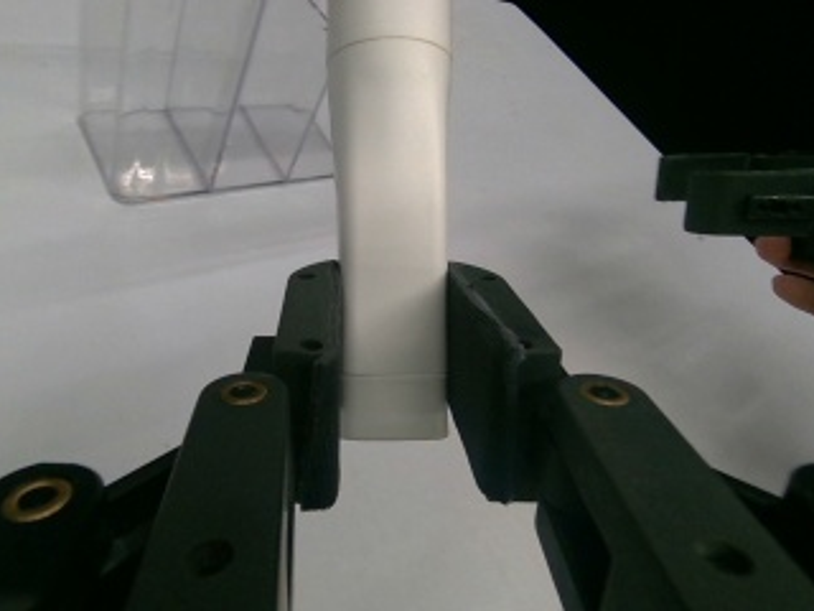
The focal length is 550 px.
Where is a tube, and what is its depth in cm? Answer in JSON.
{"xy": [393, 217], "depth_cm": 10.2}
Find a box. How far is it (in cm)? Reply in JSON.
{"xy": [197, 141], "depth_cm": 22.5}
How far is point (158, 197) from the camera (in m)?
0.24
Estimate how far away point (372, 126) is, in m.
0.10
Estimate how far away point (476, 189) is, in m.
0.35
